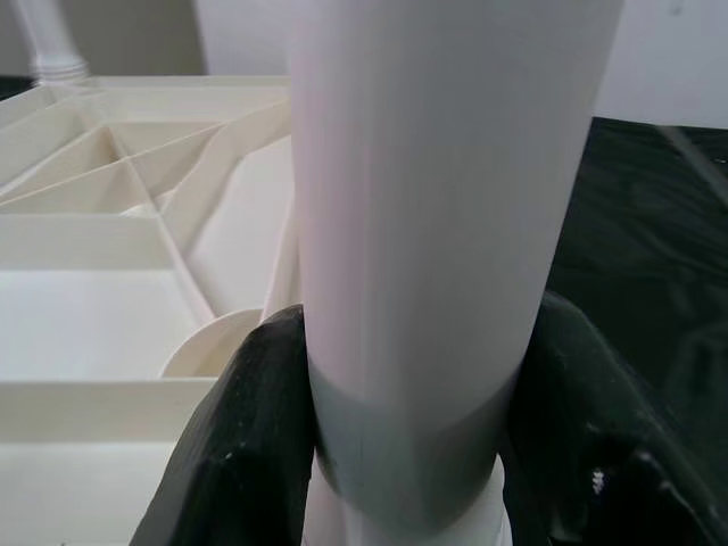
[request] Given the point at column 200, row 414 and the point at column 87, row 124, return the one farther from the camera.
[reply] the point at column 87, row 124
[request] Estimate how far the point at column 573, row 324 lies from the point at column 333, row 360 in the physical scene.
[reply] 3.6 cm
[request] How far away does the point at column 677, row 126 sit from the point where this was shot?
[reply] 44.7 cm
[request] Give me the range from the camera to the point at column 317, row 431.
[reply] 7.3 cm
[request] If I drew a straight line from the point at column 677, row 126 to the point at column 200, row 414, how long would it be?
[reply] 52.8 cm
[request] distance from camera to the point at column 419, row 451?
[reply] 6.5 cm
[request] Can you tell if the point at column 333, row 360 is more than 10 cm away from the camera? Return a boolean.
[reply] false
